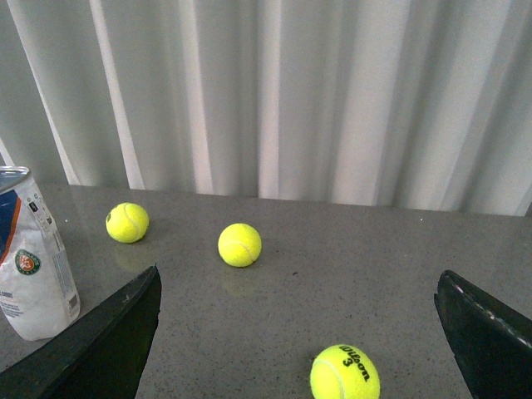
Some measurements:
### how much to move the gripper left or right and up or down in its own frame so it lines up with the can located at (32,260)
9.8 in to the left; 5.9 in down.

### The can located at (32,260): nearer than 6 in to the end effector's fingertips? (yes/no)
No.

